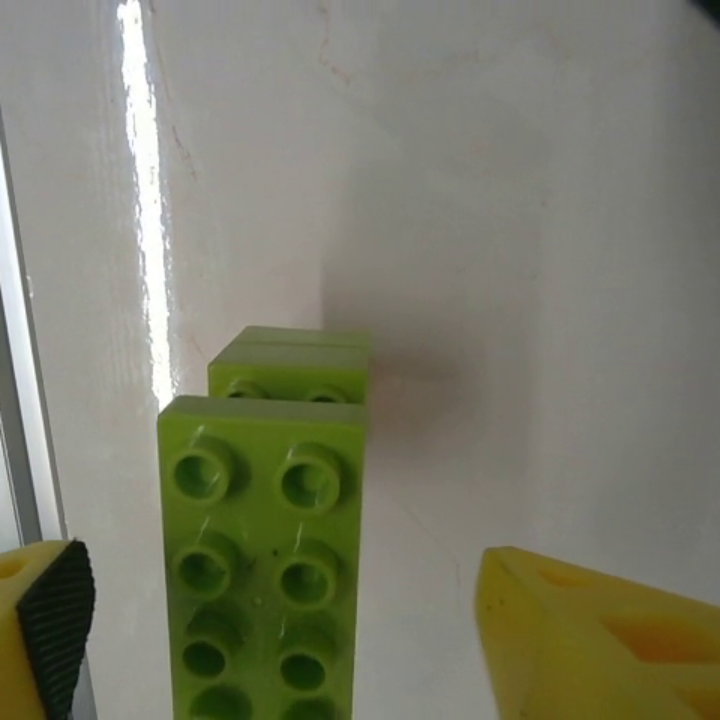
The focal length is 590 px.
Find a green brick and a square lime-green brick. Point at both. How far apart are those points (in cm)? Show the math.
Green brick: pixel (263, 371), depth ≈ 11.9 cm
Square lime-green brick: pixel (258, 473), depth ≈ 9.3 cm
Offset in the image plane ≈ 1.6 cm
Depth offset = 11.9 - 9.3 = 2.6 cm
Distance = √(offset in the image plane² + depth offset²) = √(1.6² + 2.6²) = 3.1 cm
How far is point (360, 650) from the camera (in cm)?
21.9
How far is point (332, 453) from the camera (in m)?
0.09
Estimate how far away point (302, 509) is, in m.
0.09
